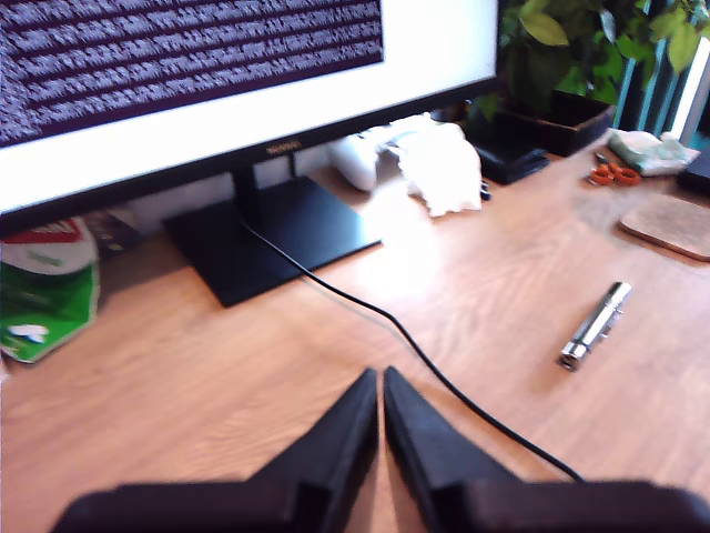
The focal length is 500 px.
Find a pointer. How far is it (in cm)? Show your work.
Position in the image: (597, 324)
Edges: (586, 317), (608, 334)
Apparent size = √((608 − 586)² + (334 − 317)²) = 28 px
True size ≈ 2.3 cm
Depth = focal length × true size / apparent size = 500 × 2.3 / 28 = 41.1 cm
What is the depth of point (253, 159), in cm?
43.4
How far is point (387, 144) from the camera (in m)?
0.606
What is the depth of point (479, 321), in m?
0.428
